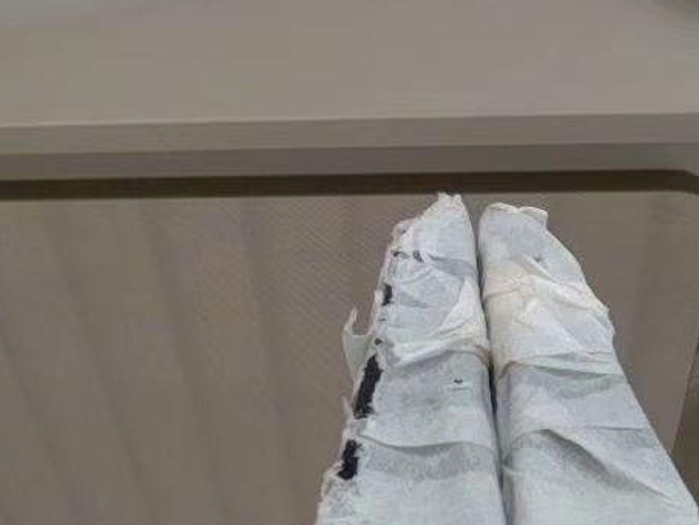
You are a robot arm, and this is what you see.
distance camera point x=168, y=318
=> About 47.9 cm
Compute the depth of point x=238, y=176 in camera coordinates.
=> About 43.5 cm
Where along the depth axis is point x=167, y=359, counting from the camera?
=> About 49.5 cm
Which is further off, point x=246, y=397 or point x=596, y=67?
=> Point x=246, y=397
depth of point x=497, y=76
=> About 43.1 cm
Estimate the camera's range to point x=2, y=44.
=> About 48.5 cm
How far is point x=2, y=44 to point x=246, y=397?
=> About 20.7 cm
